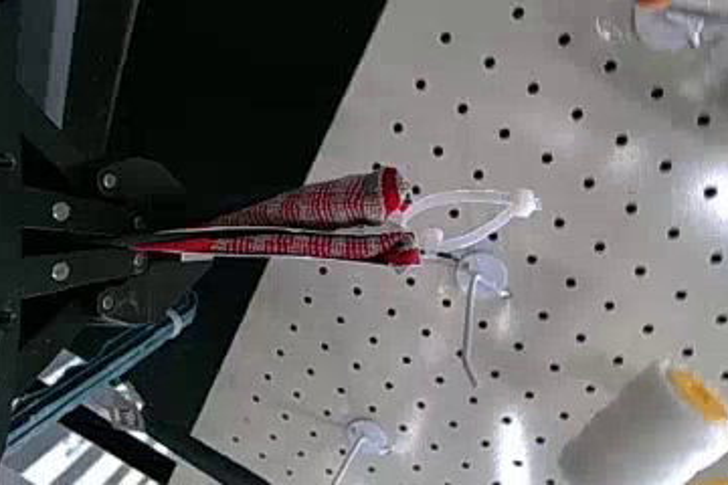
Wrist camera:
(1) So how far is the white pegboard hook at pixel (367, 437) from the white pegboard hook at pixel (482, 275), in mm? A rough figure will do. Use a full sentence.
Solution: Measured in 3D, the distance from the white pegboard hook at pixel (367, 437) to the white pegboard hook at pixel (482, 275) is 173 millimetres.
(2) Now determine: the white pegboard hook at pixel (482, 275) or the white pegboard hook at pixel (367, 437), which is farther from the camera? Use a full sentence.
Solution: Of the white pegboard hook at pixel (482, 275) and the white pegboard hook at pixel (367, 437), the one with the larger depth is the white pegboard hook at pixel (367, 437).
